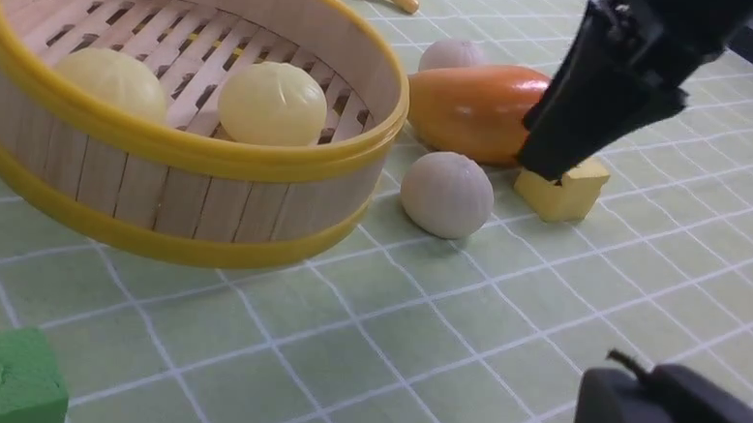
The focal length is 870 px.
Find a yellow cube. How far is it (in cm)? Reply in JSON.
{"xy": [559, 199], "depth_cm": 52.3}
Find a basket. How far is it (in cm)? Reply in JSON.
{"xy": [198, 199], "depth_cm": 38.1}
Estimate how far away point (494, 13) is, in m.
0.798
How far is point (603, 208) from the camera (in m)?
0.568
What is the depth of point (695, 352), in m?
0.471
